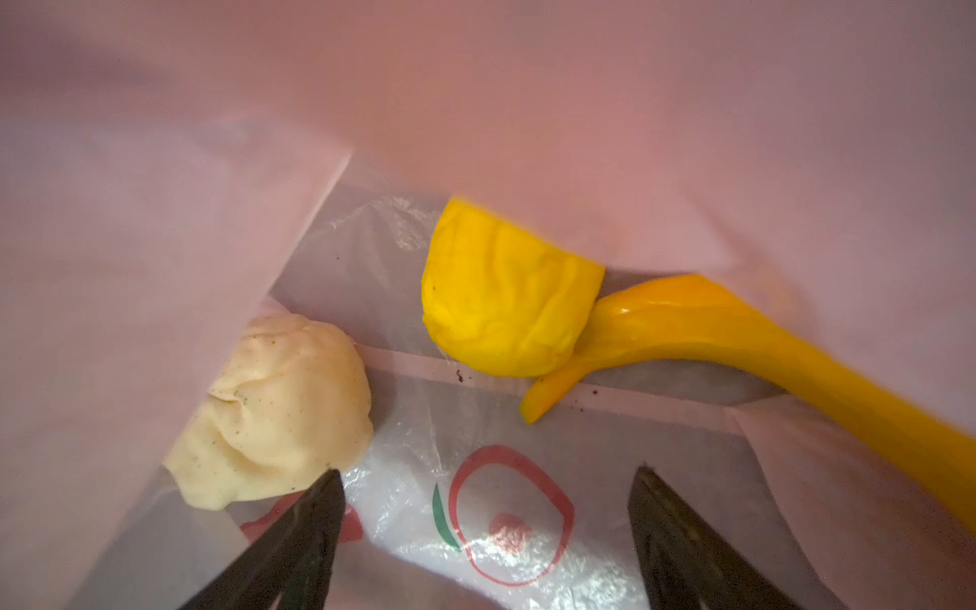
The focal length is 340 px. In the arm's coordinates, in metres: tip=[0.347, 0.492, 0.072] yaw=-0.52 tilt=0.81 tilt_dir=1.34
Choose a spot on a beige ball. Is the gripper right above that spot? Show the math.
Beige ball: at (285, 407)
Spot straight below the gripper: (515, 464)
Error right in the image ≈ -0.079 m
Error up in the image ≈ 0.022 m
Image right, in the arm's axes = (cos(yaw), sin(yaw)) = (cos(-0.52), sin(-0.52)) = (0.868, -0.497)
Image up, in the arm's axes = (-sin(yaw), cos(yaw)) = (0.497, 0.868)
Move = error right × image right + error up × image up = -0.079 × (0.868, -0.497) + 0.022 × (0.497, 0.868) = (-0.058, 0.058) m
Goal = tip + move = (0.347, 0.492) + (-0.058, 0.058) = (0.289, 0.550) m
Length of the move = √((-0.058)² + 0.058²) = 0.082 m
Lined up (within 0.02 m)? 0.082 ≥ 0.02, so no
